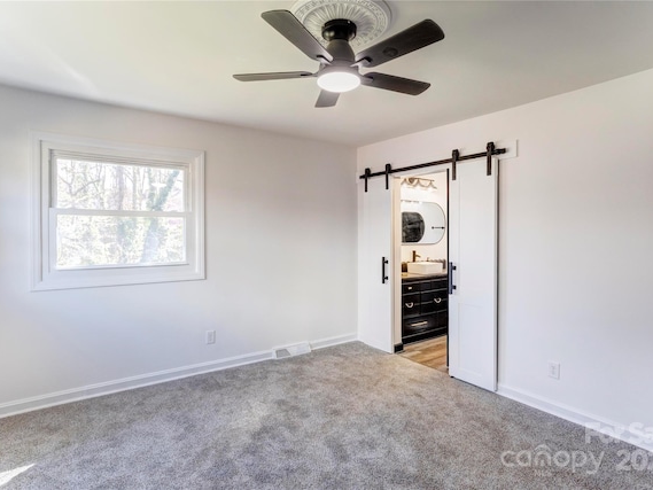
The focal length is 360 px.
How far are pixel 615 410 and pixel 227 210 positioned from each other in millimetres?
3588

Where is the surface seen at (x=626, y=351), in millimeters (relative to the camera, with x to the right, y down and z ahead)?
(2041, 727, 2421)

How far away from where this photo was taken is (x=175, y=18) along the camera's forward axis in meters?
1.89

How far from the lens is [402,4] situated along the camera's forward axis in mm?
1701

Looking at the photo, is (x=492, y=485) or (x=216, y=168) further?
(x=216, y=168)

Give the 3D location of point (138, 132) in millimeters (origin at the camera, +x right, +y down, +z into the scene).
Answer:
(-1676, -1004, 3291)

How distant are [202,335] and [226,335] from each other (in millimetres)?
245

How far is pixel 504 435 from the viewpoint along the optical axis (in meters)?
2.47

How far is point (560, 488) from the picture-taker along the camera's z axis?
1.96 m

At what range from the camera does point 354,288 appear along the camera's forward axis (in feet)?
15.3

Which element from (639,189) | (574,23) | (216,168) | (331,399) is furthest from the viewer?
(216,168)

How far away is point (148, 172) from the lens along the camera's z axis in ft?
11.2

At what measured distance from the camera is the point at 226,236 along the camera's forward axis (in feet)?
12.3

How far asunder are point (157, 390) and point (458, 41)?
11.5ft

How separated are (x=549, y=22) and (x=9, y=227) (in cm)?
380

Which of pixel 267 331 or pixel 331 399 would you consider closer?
pixel 331 399

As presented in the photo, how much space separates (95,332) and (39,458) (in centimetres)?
104

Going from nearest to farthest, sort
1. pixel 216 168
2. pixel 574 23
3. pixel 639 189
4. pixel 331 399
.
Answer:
pixel 574 23 → pixel 639 189 → pixel 331 399 → pixel 216 168

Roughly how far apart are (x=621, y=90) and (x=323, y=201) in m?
2.90

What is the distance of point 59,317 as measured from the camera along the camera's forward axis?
2990 mm

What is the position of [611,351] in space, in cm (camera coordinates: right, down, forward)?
(199, 75, 249)

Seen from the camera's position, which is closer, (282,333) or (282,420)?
(282,420)

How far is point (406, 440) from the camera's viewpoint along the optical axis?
243cm
